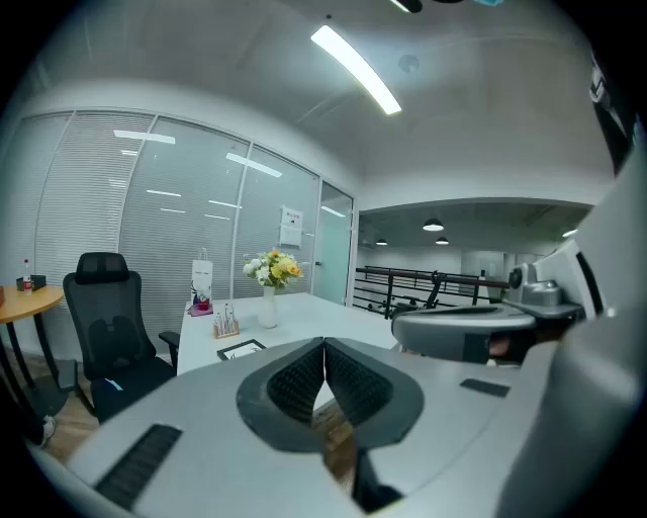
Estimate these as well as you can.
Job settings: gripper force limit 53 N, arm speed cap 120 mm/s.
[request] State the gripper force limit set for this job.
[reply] The gripper force limit is 53 N.
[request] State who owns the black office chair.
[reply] Can't tell from the photo
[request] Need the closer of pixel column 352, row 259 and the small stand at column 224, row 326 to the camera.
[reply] The small stand at column 224, row 326.
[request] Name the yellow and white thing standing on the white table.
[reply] A bouquet of flowers in a vase
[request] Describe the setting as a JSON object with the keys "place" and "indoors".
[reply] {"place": "office", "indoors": true}
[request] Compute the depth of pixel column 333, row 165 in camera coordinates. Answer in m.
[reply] 2.29m.
